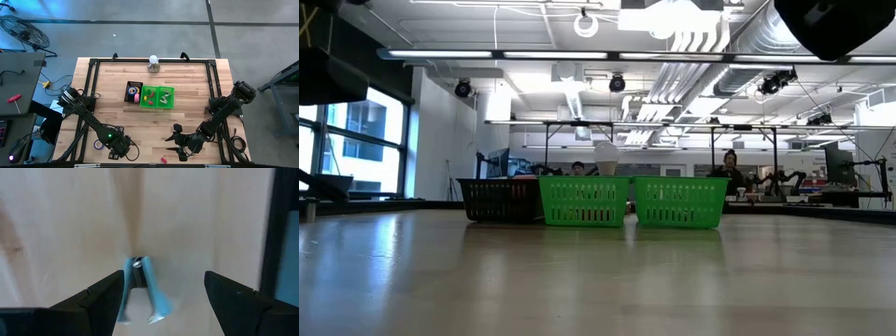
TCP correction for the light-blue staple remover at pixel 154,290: 0.7 cm left, 1.5 cm down.
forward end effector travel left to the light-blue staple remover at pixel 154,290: 0.8 cm.
